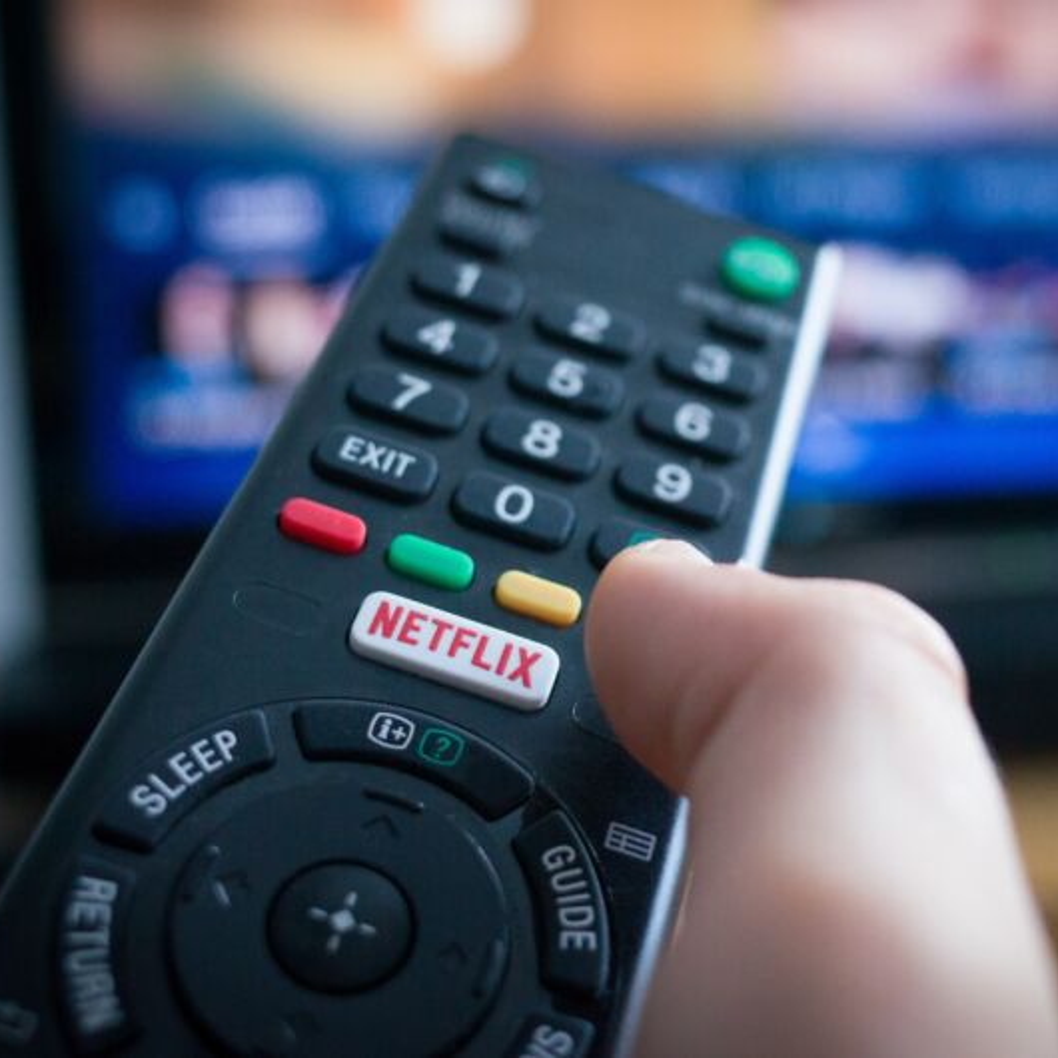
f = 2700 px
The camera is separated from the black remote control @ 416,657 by 23 centimeters.
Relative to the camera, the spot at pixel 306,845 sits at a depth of 22 centimeters.
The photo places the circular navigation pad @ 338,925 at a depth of 22 centimeters.
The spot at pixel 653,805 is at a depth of 22 centimeters.
